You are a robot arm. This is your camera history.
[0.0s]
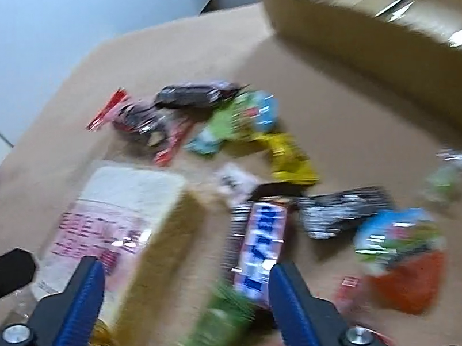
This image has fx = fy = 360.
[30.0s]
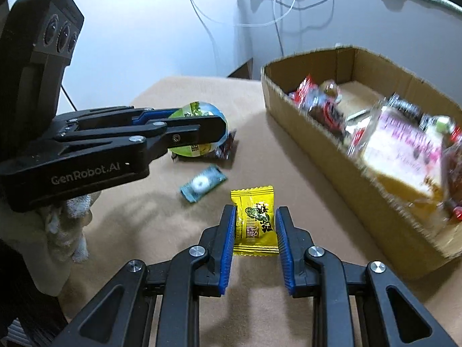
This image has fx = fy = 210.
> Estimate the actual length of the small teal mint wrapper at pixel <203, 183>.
About 1.8in.
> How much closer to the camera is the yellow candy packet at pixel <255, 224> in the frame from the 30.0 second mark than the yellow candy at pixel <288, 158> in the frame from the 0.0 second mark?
2.9in.
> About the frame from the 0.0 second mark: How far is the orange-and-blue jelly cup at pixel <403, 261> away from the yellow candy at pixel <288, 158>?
About 3.5in.
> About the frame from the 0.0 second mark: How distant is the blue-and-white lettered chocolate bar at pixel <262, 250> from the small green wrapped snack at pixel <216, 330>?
About 1.7in.
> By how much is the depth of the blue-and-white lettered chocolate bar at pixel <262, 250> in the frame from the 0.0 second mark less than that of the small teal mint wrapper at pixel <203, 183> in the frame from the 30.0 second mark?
1.5in.
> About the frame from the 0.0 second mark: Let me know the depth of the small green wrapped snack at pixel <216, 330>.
About 6.0in.
